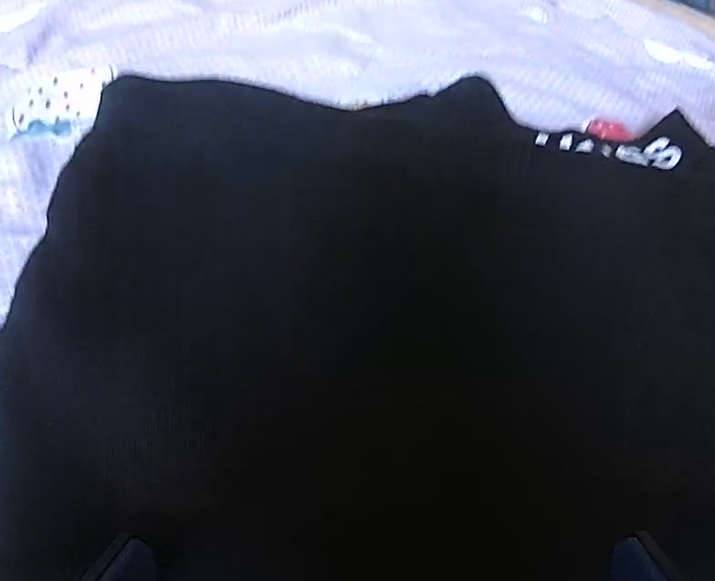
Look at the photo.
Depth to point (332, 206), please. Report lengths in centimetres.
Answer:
about 18.7 centimetres
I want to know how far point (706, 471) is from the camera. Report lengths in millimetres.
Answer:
about 137 millimetres
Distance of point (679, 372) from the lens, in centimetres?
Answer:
about 16.1 centimetres
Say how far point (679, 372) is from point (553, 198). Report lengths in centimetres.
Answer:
about 8.8 centimetres
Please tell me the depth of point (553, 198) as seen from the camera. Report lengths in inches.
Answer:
about 8.6 inches
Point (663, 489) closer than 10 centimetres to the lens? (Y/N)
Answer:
N
